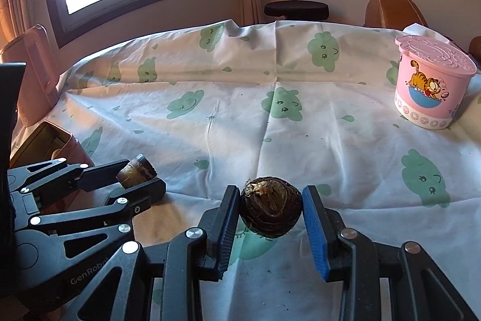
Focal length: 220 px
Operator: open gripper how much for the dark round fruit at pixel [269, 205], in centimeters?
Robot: 3.3 centimetres
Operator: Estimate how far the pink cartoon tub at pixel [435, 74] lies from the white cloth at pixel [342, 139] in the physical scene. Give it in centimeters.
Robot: 11.7 centimetres
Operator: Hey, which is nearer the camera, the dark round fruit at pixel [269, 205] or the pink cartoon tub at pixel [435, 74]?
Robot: the dark round fruit
